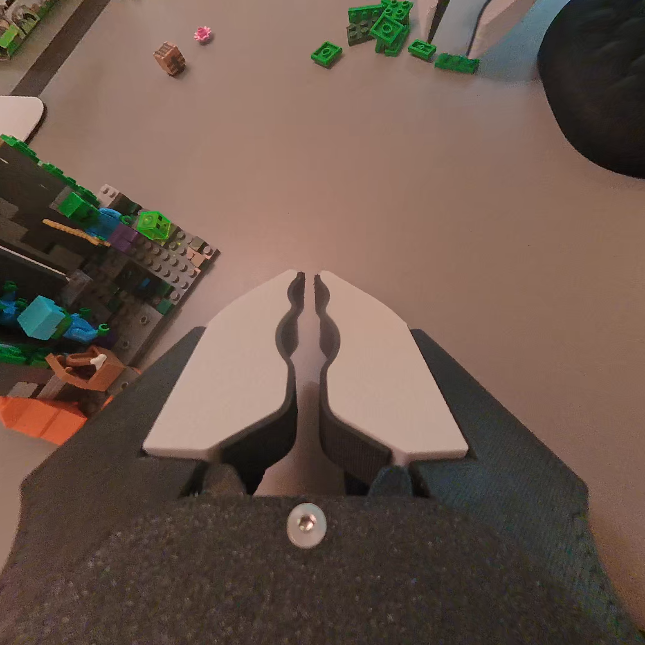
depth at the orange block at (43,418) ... 0.16 m
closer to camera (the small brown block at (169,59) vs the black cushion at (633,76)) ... the black cushion
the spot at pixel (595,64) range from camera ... 0.15 m
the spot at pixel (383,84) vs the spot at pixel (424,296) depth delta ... 0.04 m
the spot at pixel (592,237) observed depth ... 0.15 m
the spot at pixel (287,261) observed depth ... 0.18 m
